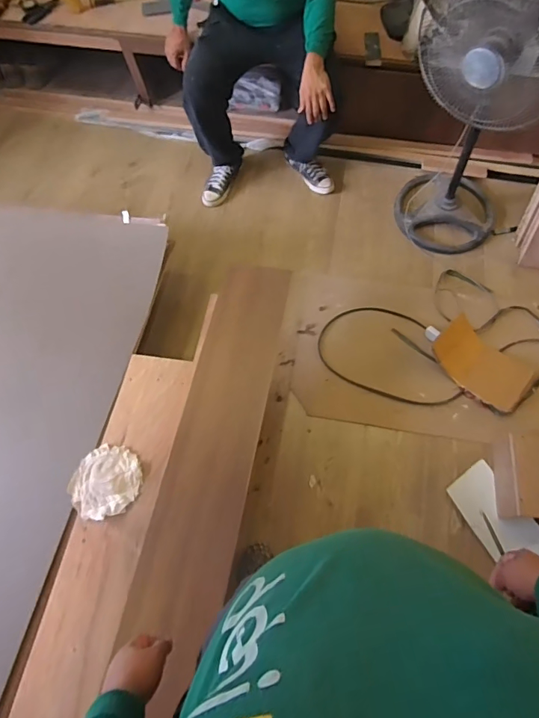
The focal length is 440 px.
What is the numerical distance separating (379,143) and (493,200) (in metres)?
0.517

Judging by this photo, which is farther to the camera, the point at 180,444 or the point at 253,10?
the point at 253,10

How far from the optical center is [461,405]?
1389mm

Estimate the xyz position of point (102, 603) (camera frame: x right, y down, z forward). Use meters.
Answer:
(-0.380, 0.565, 1.144)

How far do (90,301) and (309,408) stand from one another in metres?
1.035

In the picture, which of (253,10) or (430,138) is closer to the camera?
(253,10)

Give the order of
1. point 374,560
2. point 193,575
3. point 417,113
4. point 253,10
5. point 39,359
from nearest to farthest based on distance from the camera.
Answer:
1. point 374,560
2. point 193,575
3. point 253,10
4. point 417,113
5. point 39,359

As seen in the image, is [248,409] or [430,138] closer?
[248,409]

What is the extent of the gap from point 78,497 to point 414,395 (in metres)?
1.012

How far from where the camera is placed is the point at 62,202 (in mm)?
1864

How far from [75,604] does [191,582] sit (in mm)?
292

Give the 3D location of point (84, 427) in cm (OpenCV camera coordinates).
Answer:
(-74.8, 27.1, 196.2)

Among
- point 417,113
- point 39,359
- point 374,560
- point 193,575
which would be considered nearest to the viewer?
point 374,560

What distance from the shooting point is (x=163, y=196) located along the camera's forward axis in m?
1.805

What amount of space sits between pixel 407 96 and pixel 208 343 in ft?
3.877

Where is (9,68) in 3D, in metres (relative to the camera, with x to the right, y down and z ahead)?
(-1.078, -1.230, 1.884)

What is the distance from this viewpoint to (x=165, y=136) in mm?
1867

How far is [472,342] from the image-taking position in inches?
54.12

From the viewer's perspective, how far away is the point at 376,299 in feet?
5.156

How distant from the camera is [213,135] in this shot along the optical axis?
1.564 meters

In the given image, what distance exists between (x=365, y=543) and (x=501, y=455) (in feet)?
3.611

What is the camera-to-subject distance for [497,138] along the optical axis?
1.581 metres

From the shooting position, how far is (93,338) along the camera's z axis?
1.912 metres
